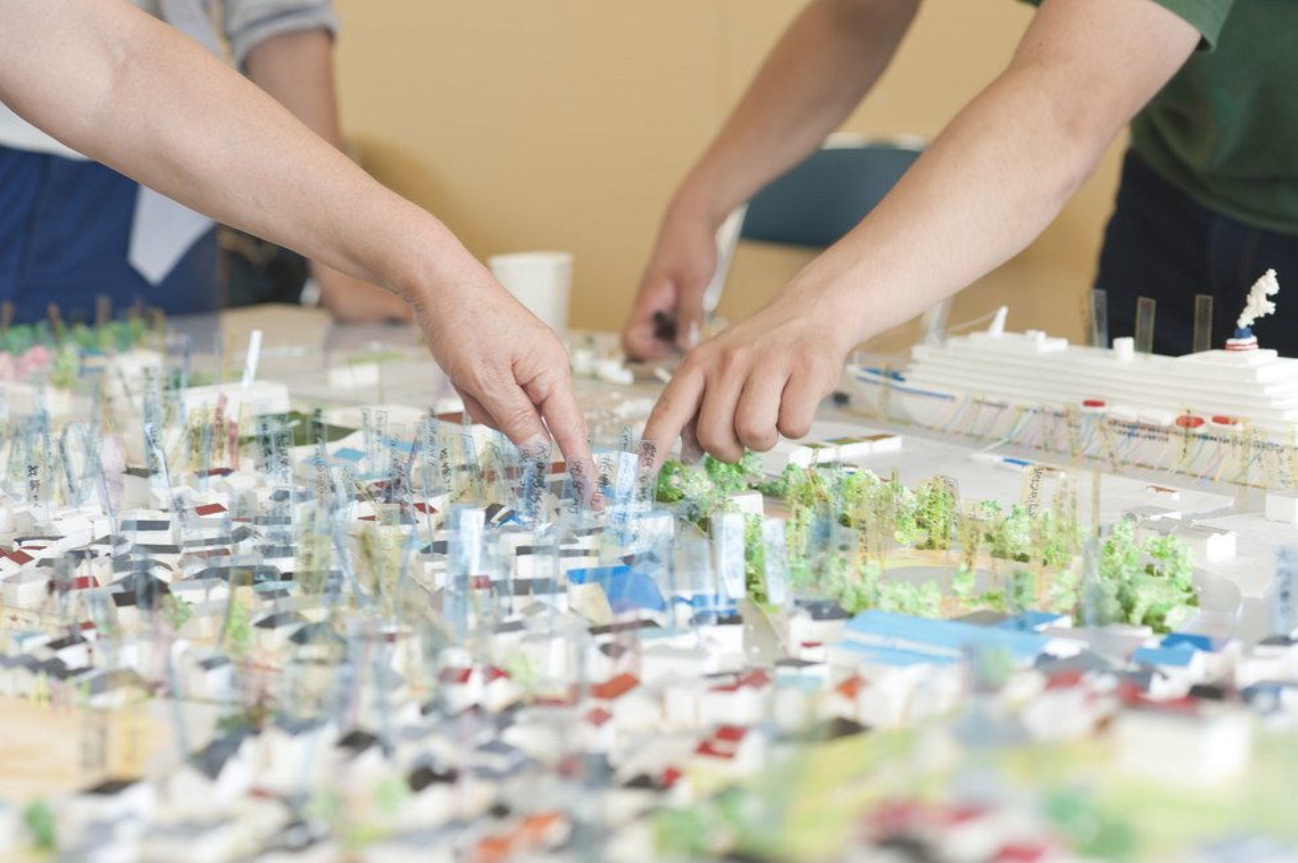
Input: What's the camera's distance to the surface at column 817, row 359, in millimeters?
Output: The depth is 1586 millimeters.
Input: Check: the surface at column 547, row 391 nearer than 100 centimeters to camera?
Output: no
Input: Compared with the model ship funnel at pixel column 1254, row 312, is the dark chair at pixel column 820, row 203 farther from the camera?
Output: yes
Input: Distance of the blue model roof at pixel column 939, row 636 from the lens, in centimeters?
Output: Maybe 134.7 centimeters.
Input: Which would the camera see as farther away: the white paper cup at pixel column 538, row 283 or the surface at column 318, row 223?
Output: The white paper cup at pixel column 538, row 283 is farther.
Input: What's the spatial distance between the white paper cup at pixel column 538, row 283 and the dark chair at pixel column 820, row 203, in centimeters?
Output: My estimate is 57.5 centimeters.
